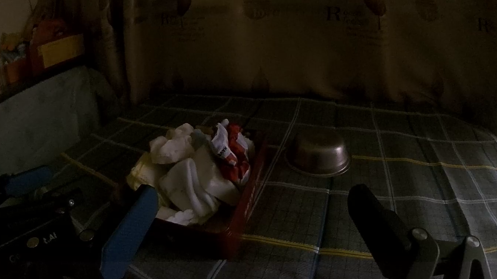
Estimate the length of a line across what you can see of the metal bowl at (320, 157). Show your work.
Physical size ≈ 11.4 cm
Edges: (287, 151), (349, 153)
Size in the image = √((349 − 287)² + (153 − 151)²) = 62 px
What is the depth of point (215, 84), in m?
0.705
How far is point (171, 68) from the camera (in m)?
0.720
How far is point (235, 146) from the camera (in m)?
0.314
